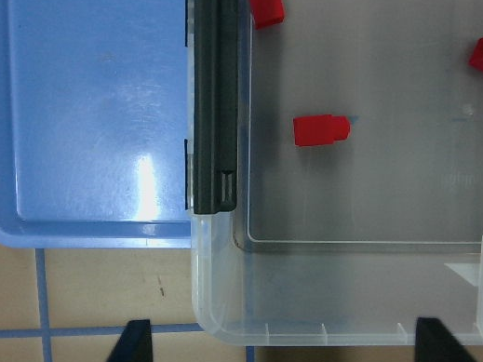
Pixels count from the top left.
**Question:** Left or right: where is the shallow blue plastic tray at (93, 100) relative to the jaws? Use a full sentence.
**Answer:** To bring the tool in line with the shallow blue plastic tray at (93, 100), nudge it left.

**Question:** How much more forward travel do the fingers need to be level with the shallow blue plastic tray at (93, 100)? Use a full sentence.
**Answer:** Along the tool axis, the shallow blue plastic tray at (93, 100) sits beyond the tool tip by 0.329 metres.

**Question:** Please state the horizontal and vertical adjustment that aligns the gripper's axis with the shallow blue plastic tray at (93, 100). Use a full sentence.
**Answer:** In gripper coordinates, pointing the fingers straight at the shallow blue plastic tray at (93, 100) calls for a shift of 0.189 metres left and 0.098 metres up.

